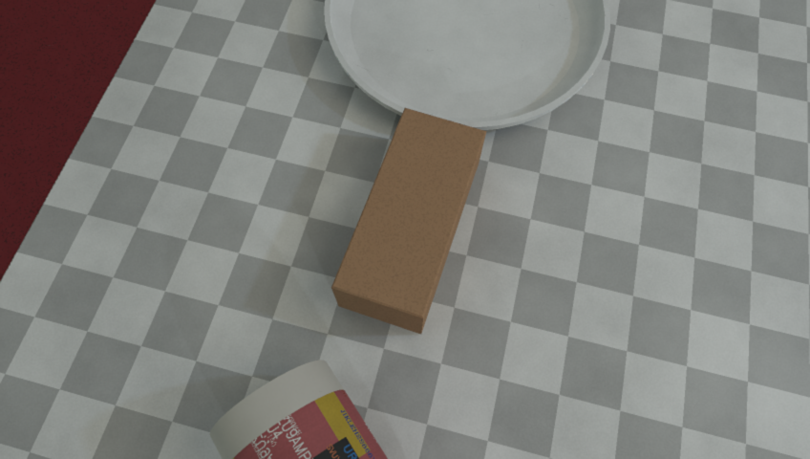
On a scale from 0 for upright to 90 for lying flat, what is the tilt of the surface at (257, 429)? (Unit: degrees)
76°
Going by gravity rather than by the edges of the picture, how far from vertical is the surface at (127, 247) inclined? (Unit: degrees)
90°
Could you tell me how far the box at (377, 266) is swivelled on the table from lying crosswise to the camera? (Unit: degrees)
71°
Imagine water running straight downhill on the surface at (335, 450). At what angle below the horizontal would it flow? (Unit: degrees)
29°
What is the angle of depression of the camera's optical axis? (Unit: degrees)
67°
